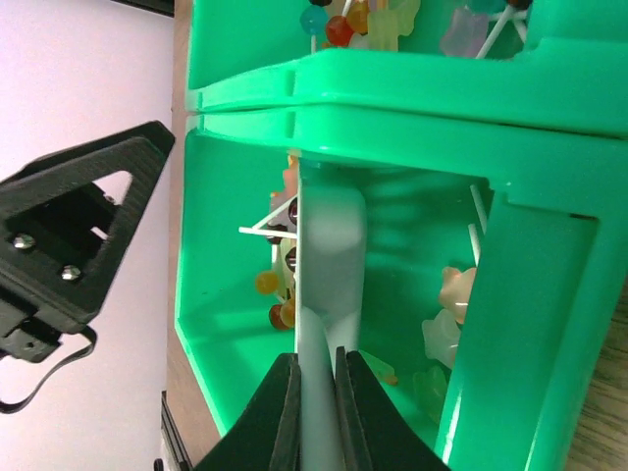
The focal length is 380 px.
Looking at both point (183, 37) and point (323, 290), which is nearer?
point (323, 290)

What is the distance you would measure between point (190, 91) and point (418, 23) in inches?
4.09

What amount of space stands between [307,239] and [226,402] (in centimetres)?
8.9

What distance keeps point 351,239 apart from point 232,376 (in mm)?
97

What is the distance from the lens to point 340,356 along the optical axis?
3.44 inches

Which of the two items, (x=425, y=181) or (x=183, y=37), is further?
(x=183, y=37)

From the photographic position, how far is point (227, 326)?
0.698 feet

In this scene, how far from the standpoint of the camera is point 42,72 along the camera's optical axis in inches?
24.04

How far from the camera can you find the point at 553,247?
2.91 inches

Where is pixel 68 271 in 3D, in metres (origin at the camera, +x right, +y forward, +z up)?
(-0.105, 0.163, -0.015)

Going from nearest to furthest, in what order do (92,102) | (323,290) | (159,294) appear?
(323,290)
(92,102)
(159,294)

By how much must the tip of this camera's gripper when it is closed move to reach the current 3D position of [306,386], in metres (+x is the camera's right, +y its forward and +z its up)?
(-0.003, -0.017, 0.004)

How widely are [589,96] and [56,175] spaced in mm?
174

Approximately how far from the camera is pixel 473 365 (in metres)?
0.086

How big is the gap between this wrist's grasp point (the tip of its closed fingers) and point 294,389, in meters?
0.023

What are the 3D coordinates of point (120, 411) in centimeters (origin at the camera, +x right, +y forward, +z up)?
(-35.6, 70.4, -32.7)

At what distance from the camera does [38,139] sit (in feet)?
2.015

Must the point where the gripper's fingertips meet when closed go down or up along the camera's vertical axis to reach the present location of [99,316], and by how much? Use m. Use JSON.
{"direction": "down", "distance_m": 0.109}

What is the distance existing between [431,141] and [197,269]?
165mm

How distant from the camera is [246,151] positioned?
203 millimetres

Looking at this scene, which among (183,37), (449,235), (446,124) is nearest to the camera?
(446,124)

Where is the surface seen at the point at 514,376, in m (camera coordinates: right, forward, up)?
(0.044, 0.082, -0.030)

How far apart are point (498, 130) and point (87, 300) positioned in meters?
0.171

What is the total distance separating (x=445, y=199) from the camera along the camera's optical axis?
0.146 meters

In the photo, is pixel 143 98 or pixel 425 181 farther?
pixel 143 98

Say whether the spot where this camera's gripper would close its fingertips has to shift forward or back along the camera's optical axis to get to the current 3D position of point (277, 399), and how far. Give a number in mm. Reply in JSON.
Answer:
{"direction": "back", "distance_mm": 27}

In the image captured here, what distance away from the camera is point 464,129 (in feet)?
0.226
